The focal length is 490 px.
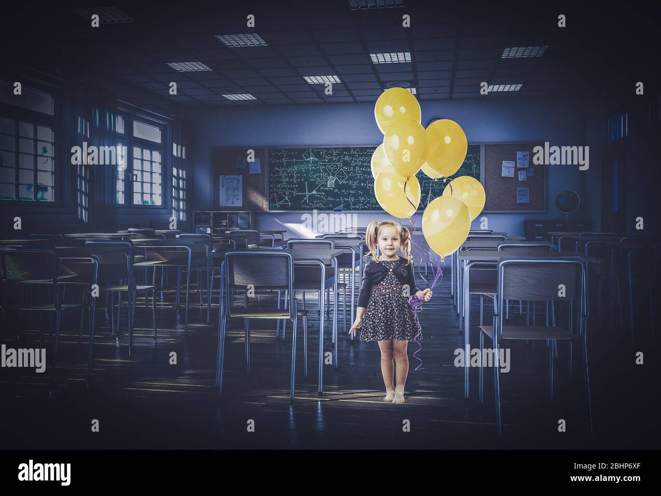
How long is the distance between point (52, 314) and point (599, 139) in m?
8.52

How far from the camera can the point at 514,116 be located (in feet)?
28.9

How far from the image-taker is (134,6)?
5092 millimetres

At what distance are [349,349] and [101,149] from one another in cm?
552

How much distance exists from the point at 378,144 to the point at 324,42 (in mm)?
3074

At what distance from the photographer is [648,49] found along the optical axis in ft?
18.6

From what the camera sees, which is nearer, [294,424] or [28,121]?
[294,424]

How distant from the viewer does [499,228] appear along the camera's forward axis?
29.8 feet

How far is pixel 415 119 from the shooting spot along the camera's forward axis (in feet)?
13.5

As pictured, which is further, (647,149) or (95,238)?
(647,149)

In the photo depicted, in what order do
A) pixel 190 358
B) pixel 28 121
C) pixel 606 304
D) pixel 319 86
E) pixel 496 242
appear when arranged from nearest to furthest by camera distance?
pixel 190 358, pixel 496 242, pixel 606 304, pixel 28 121, pixel 319 86

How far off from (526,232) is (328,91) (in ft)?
14.0

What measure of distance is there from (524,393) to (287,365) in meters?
1.38

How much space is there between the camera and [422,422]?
216 cm

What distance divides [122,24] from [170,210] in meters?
4.07

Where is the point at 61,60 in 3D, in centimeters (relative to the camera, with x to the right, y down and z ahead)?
(-344, -240, 626)

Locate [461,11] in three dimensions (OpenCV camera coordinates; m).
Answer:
(1.39, -2.51, 5.21)

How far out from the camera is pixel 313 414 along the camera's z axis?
2246 mm

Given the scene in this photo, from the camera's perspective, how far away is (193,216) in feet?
31.8

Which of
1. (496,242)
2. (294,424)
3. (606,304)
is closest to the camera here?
(294,424)

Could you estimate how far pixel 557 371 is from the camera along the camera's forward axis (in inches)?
114

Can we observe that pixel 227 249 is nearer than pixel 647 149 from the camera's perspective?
Yes

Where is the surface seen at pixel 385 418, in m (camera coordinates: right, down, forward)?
(0.25, 0.77, 2.20)
